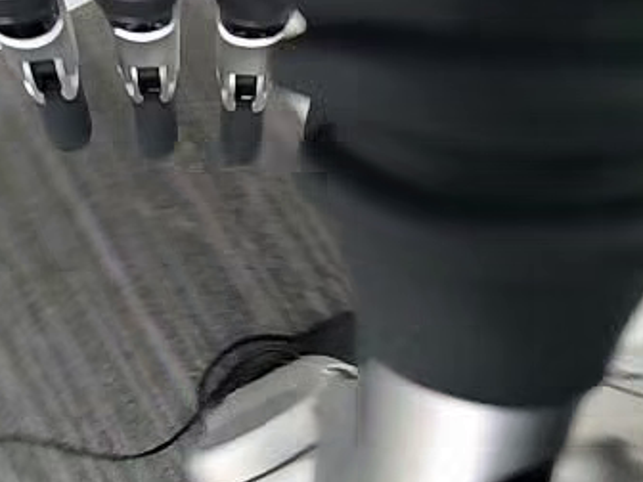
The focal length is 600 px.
Q1. Order the spot at <2, 477> and the spot at <561, 329> by distance to the camera: which is closest?
A1. The spot at <561, 329>

Q2. Estimate the camera's range to the spot at <353, 270>. Give it in mm.
A2. 85 millimeters

Q3. Find the distance between the spot at <402, 236> and the camera. Give it in mm.
A3. 74 millimeters

Q4. Straight-line distance, the spot at <353, 270> to the spot at <406, 240>? Give it in mm.
A4. 13 millimeters

